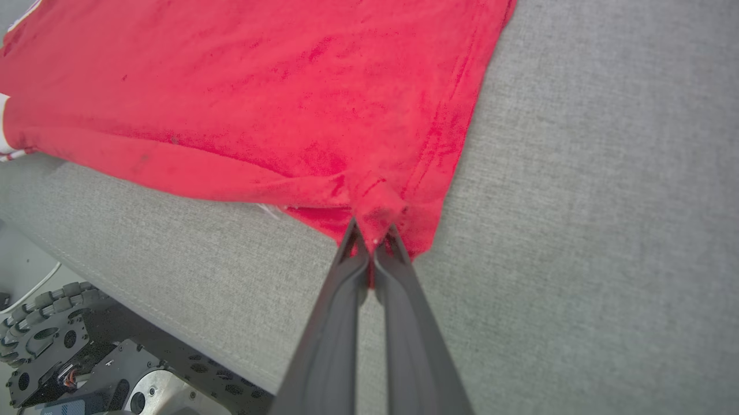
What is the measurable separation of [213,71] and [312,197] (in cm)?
11.8

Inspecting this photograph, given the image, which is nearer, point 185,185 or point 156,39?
point 185,185

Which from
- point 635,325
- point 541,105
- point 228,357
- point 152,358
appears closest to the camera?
point 635,325

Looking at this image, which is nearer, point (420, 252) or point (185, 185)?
point (420, 252)

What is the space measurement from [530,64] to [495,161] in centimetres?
5.6

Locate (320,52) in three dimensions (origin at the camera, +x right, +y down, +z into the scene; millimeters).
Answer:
(-28, -88, 164)

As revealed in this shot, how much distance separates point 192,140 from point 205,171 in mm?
27

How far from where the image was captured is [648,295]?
11.2 cm

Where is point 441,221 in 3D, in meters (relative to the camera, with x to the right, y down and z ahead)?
(0.035, 0.008, 0.134)

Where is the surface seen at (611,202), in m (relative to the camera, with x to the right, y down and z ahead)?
(0.108, 0.000, 0.121)

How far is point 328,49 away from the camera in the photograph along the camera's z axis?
6.41 inches

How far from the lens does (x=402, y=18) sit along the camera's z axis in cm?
15.8

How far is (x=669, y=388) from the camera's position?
0.104m

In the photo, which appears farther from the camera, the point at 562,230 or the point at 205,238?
the point at 205,238

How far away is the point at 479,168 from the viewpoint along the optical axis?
0.135m

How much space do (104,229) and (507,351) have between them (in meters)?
0.254

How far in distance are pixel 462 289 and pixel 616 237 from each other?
7.0 centimetres

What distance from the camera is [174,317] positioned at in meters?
0.170

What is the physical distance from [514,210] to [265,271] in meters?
0.130

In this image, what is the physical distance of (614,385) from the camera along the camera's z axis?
4.29 inches

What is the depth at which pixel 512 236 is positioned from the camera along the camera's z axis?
4.99 inches

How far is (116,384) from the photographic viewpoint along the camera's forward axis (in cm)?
37.7

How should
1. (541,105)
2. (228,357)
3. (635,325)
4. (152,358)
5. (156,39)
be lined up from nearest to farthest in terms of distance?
1. (635,325)
2. (541,105)
3. (228,357)
4. (156,39)
5. (152,358)
